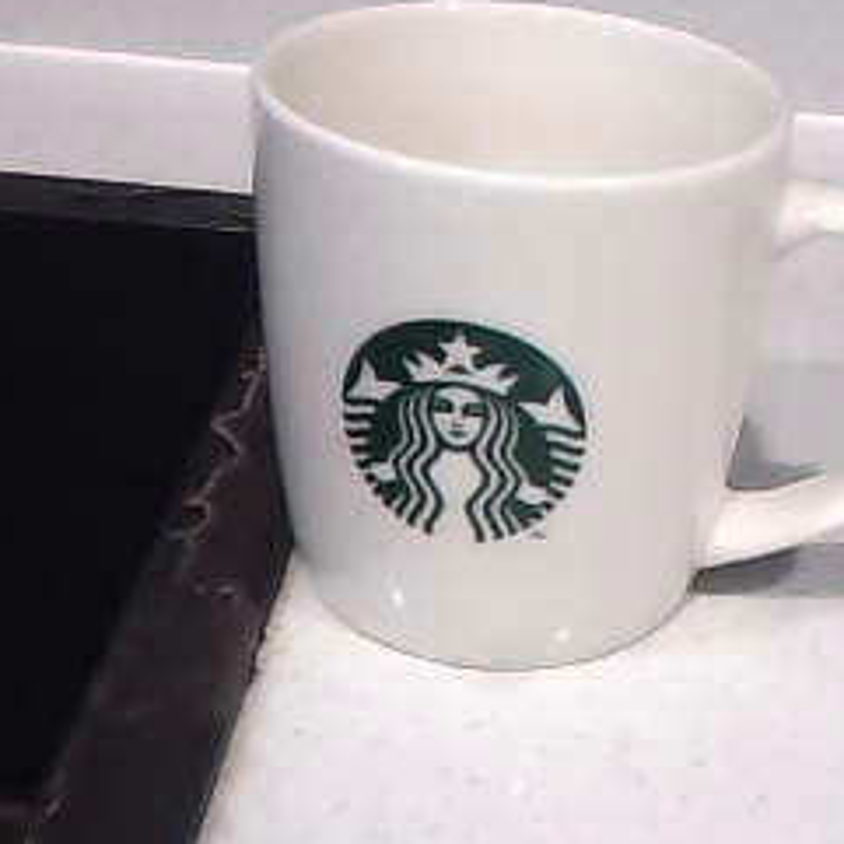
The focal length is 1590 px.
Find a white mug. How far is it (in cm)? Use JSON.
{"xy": [527, 204], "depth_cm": 22.5}
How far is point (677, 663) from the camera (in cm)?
28.2
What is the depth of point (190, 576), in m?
0.284
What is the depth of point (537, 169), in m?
0.298
